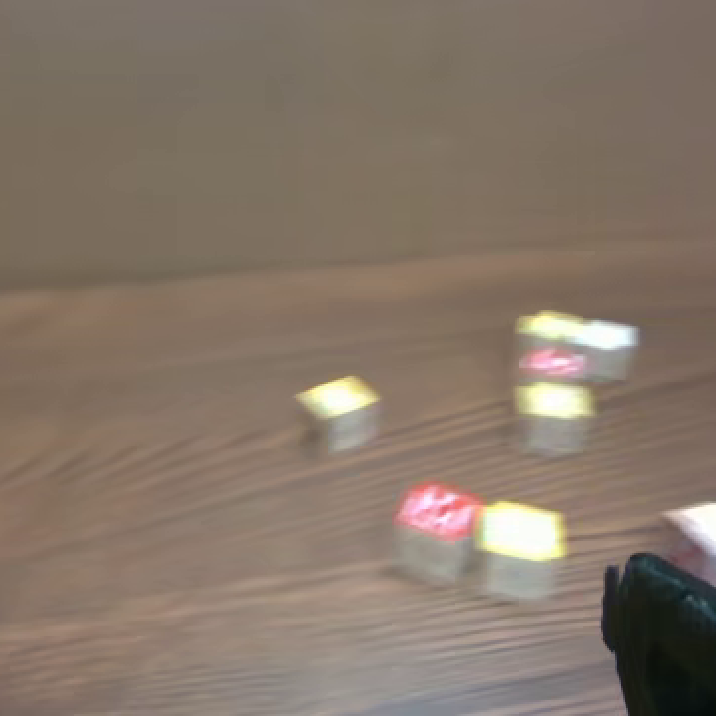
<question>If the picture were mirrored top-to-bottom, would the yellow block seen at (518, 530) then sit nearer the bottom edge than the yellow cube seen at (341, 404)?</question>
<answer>No</answer>
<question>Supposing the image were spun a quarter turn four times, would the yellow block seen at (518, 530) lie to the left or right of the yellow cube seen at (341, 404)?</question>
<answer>Right</answer>
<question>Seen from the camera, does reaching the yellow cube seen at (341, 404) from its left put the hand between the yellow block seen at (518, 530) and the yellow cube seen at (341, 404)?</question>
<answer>No</answer>
